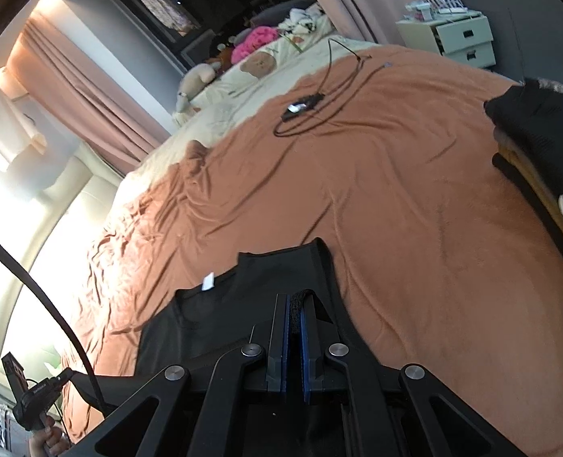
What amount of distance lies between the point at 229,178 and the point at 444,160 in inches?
16.55

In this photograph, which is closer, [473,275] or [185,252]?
[473,275]

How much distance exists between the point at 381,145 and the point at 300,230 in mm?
163

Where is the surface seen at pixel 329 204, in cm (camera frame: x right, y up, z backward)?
(5.9, 3.1, -31.5)

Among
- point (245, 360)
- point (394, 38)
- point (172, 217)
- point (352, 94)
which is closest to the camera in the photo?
point (245, 360)

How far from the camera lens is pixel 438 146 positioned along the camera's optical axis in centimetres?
25.9

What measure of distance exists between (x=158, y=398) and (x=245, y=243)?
0.322 meters

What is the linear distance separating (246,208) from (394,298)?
0.298 m

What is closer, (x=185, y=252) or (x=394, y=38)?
(x=185, y=252)

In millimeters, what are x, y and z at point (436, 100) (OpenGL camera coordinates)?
(234, 203, -307)

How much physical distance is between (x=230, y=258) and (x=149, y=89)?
1.490m

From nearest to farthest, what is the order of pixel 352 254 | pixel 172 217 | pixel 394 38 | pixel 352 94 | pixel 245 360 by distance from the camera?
1. pixel 245 360
2. pixel 352 254
3. pixel 352 94
4. pixel 172 217
5. pixel 394 38

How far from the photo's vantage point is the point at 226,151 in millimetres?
647

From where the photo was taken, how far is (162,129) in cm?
142.9

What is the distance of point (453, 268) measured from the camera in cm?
17.5

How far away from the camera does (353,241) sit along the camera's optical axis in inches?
10.09

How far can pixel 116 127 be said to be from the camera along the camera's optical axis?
1.313m

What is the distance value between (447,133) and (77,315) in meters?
1.142

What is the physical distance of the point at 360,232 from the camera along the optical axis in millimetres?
257

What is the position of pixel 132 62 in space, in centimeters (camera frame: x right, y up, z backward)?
(-97.5, 109.6, -119.8)

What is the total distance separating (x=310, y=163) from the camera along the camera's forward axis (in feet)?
1.297

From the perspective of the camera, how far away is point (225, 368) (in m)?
0.067

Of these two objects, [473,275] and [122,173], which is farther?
[122,173]
